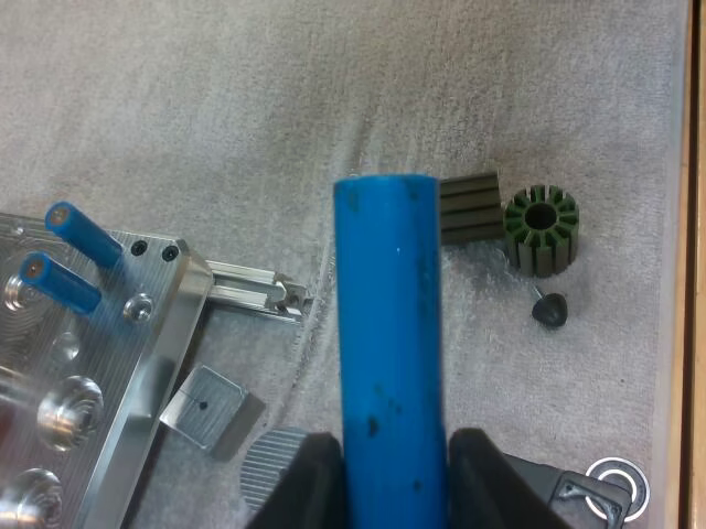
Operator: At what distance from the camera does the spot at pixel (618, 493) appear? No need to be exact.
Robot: Approximately 324 mm.
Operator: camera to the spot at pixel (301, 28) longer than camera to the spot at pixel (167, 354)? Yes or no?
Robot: Yes.
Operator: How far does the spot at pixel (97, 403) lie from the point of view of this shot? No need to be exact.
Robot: Approximately 372 mm.
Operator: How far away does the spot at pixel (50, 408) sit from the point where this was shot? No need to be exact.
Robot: Approximately 377 mm.
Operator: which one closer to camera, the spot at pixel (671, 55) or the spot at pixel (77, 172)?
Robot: The spot at pixel (671, 55).
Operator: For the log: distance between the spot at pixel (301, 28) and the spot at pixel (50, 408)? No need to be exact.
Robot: Approximately 330 mm.
